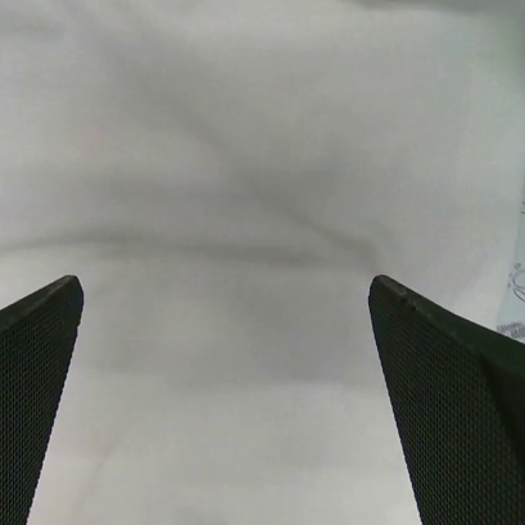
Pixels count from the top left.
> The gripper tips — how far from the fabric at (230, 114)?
0.070 m
